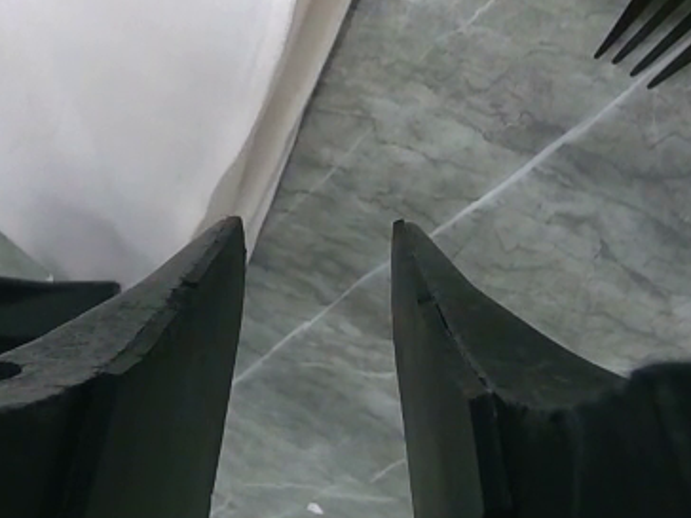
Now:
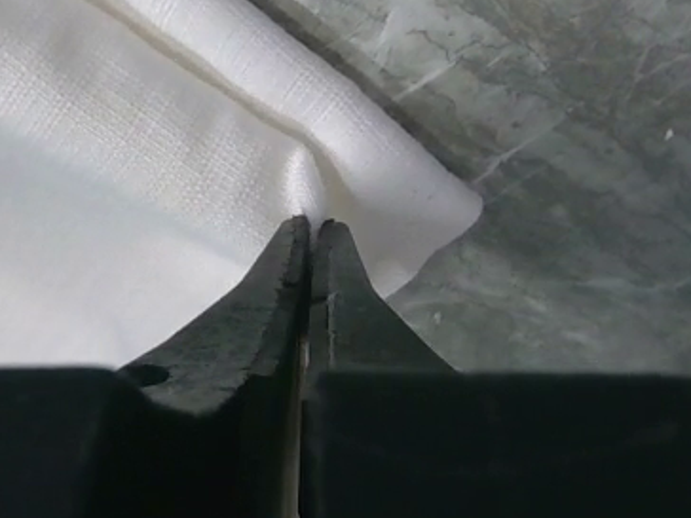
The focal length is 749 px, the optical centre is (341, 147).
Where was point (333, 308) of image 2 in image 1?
on the gripper
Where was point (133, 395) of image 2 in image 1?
on the gripper
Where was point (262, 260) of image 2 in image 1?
on the gripper
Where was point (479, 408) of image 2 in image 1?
on the gripper
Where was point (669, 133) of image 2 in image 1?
out of view
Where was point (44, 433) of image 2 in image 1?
on the gripper
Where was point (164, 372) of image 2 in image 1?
on the gripper
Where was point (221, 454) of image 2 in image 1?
on the gripper
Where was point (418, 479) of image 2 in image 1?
on the gripper
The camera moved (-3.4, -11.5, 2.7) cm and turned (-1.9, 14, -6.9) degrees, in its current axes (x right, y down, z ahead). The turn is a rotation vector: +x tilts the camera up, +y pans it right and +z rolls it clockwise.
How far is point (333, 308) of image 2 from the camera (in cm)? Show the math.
In image 1: it moves with the camera, so can't triangulate
Depth by eye ~ 9.7 cm
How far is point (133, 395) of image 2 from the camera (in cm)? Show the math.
In image 1: it moves with the camera, so can't triangulate
Depth by eye ~ 3.7 cm
